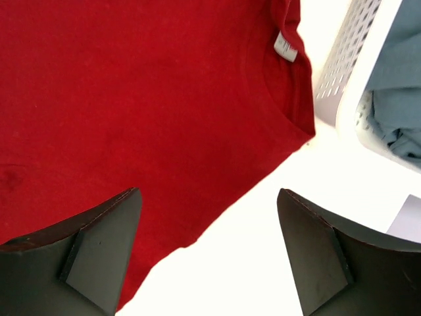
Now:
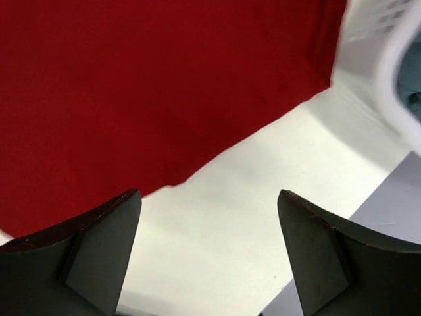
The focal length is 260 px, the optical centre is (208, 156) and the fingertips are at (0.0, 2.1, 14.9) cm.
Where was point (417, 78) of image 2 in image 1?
[387, 115]
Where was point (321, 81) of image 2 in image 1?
[305, 132]
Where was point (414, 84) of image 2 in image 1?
[386, 121]
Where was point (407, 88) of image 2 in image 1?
[384, 126]
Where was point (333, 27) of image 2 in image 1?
[306, 85]
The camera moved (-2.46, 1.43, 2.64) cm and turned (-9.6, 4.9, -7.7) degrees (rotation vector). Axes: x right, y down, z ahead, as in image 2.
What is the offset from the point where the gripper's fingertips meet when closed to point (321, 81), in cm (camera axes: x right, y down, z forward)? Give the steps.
Same point in image 1: (305, 132)
Lens distortion: small
With the camera's turn undone = (305, 132) rotated by (9.6, -4.9, 7.7) degrees = (288, 100)
Shift in x = 288 - 321 = -33 px
Pixels from centre = 288 - 208 = 80 px
Depth = (focal length * move right - pixels from centre * move ahead) / shift = (260 * (-2.46) - 80 * 2.64) / (-33) = (-639.6 - 211.2) / (-33) = -850.8 / (-33) = 25.8 cm
Right of the camera: about 11.4 cm
Down from the camera: about -7.6 cm
From the fingertips = (right, down, depth) - fingertips = (11.4, -7.6, 25.8) - (0.0, 2.1, 14.9) = (11.4, -9.7, 10.9) cm
Between the fingers? no
